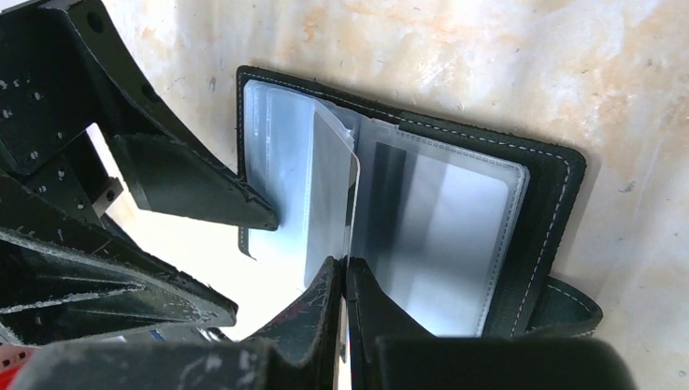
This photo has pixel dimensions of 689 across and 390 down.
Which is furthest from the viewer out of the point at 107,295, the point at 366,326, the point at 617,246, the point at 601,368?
the point at 107,295

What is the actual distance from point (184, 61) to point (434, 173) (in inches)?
7.17

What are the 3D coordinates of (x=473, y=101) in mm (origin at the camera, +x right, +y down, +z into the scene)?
(43, -31, 133)

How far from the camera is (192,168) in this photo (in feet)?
0.62

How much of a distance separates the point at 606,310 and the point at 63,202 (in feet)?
0.68

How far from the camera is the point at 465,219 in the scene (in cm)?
13.6

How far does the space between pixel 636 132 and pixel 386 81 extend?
0.275 ft

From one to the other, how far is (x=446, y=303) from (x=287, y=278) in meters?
0.10

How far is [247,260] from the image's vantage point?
246 millimetres

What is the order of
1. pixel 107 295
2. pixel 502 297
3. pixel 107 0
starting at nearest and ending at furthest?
pixel 502 297 → pixel 107 295 → pixel 107 0

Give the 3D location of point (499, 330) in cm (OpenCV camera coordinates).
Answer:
(5.3, 4.6, 13.4)

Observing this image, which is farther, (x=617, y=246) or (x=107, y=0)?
(x=107, y=0)

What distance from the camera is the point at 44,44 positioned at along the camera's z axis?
159mm

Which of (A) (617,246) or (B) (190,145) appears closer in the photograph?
(A) (617,246)

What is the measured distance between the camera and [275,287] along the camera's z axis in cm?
23.1

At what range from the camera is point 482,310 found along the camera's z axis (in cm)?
13.8

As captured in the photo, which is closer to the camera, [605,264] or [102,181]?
[605,264]

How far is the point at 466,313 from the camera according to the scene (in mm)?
143

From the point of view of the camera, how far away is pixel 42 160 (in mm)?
162

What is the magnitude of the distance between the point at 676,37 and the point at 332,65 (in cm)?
11.5

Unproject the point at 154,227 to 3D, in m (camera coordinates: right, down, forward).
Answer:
(-0.152, 0.026, 0.328)

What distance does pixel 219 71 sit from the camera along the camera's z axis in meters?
0.23
